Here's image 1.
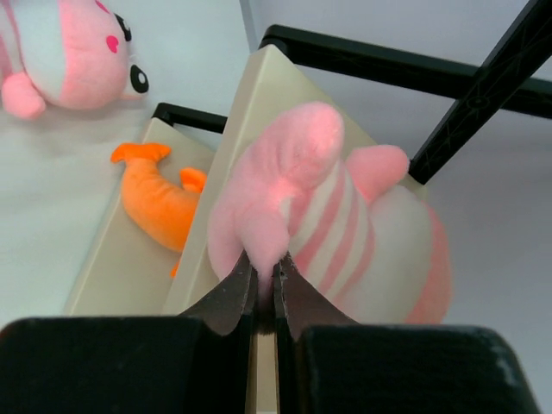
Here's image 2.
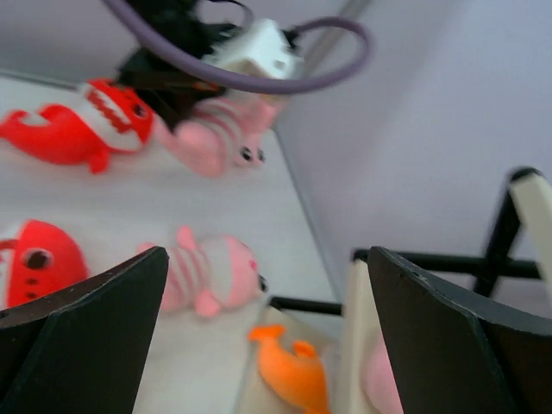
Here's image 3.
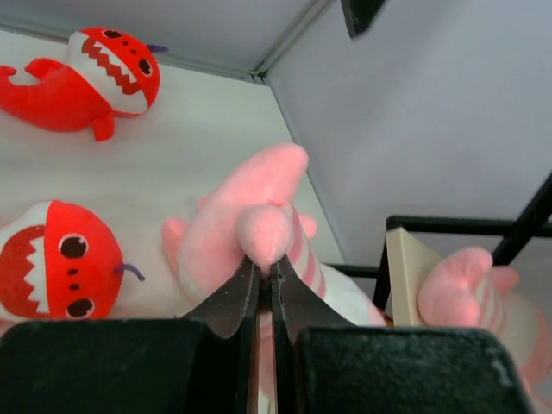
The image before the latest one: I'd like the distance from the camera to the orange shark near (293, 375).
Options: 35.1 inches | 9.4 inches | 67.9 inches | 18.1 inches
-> 18.1 inches
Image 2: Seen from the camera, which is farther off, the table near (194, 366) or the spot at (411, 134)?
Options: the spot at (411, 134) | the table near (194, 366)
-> the spot at (411, 134)
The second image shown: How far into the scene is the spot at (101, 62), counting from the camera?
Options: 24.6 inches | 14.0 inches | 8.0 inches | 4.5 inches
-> 24.6 inches
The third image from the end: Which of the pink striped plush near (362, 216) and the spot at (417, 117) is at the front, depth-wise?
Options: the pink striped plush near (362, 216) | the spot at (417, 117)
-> the pink striped plush near (362, 216)
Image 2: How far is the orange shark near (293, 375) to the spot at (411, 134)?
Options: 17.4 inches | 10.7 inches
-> 17.4 inches
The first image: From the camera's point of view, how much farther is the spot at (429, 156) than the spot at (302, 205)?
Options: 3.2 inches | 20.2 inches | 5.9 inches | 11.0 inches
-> 5.9 inches
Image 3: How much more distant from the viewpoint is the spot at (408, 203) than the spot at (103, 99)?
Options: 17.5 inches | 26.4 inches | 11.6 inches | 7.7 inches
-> 7.7 inches
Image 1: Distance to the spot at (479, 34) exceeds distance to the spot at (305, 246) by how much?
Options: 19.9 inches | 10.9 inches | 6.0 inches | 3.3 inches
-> 6.0 inches
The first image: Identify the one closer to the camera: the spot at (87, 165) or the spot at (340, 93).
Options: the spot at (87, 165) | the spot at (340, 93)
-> the spot at (87, 165)
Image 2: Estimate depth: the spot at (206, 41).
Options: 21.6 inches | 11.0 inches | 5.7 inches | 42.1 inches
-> 11.0 inches
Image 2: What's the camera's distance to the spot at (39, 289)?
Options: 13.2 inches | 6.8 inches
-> 13.2 inches
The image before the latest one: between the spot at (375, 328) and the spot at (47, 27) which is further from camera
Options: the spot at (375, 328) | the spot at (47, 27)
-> the spot at (47, 27)
